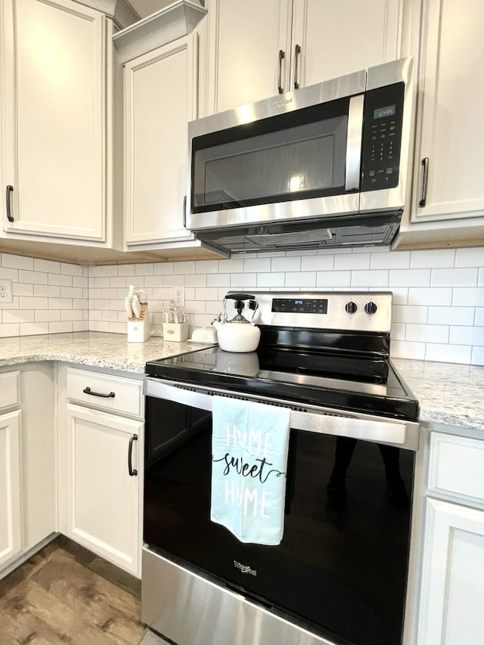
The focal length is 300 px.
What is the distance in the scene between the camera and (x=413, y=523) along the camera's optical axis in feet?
2.44

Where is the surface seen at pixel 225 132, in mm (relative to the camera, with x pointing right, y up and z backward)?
(-62, 726, -1153)

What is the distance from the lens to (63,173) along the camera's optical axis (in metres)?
1.43

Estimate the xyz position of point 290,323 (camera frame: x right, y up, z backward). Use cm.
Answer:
(23, 0, -141)

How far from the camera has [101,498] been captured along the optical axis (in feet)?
4.01

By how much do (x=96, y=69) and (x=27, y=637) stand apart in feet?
7.55

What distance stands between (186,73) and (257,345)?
1.24 metres

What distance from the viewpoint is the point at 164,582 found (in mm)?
1030

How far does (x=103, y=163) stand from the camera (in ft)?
4.85

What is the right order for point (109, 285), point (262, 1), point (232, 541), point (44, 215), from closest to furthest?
point (232, 541), point (262, 1), point (44, 215), point (109, 285)

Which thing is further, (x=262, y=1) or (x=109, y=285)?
(x=109, y=285)

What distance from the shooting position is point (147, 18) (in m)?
1.32

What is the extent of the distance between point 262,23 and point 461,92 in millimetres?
760

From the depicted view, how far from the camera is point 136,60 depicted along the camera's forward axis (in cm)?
145

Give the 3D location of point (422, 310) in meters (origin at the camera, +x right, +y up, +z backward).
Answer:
(0.76, 0.05, -1.27)

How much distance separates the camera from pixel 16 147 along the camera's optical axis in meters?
1.32

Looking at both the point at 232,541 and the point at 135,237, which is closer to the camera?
the point at 232,541

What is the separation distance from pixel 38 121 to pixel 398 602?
7.02ft

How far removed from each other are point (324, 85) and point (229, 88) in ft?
1.40

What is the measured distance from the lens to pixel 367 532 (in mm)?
743

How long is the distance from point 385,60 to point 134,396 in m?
1.41

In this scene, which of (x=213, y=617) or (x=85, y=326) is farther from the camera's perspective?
(x=85, y=326)

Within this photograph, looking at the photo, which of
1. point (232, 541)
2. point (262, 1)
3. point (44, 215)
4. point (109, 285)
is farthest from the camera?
point (109, 285)
